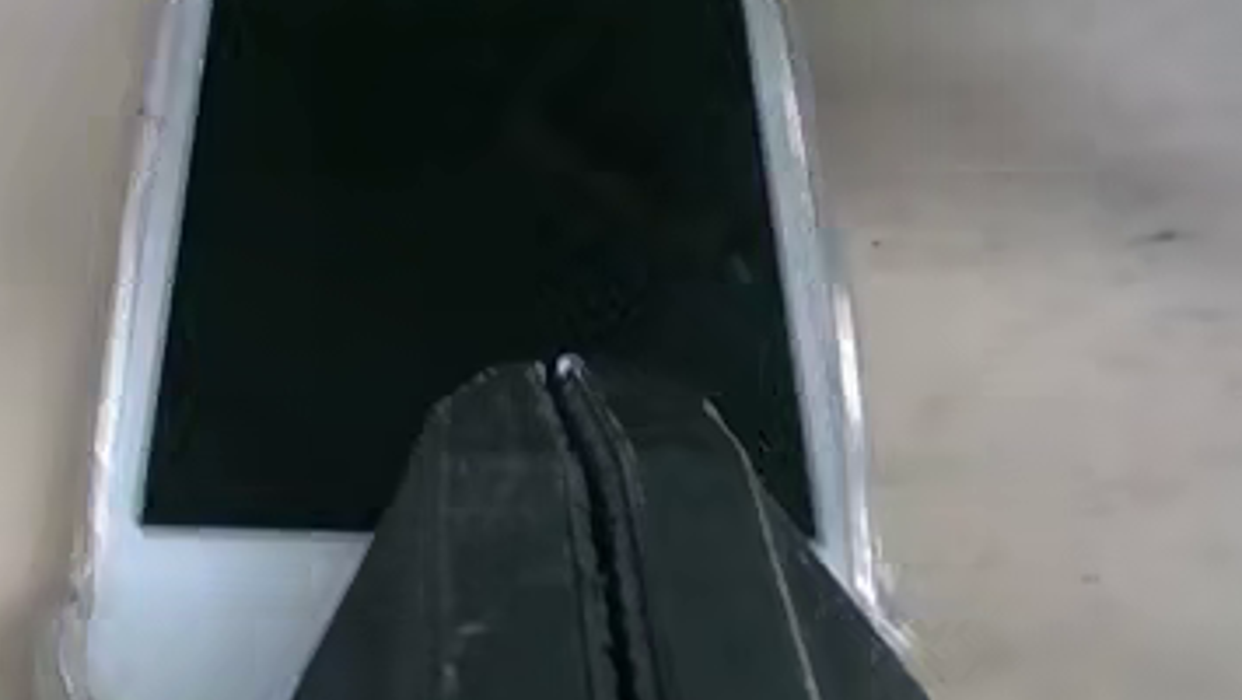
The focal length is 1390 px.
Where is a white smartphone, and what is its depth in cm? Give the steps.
Position in the image: (474, 103)
Endpoints: (125, 231), (808, 171)
Size in the image = √((808 − 125)² + (231 − 171)²) = 686 px
Real size ≈ 6.0 cm
Depth = focal length × real size / size in the image = 1390 × 6.0 / 686 = 12.2 cm
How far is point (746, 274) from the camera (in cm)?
11.5
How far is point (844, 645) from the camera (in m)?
0.067
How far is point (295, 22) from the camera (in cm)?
13.0
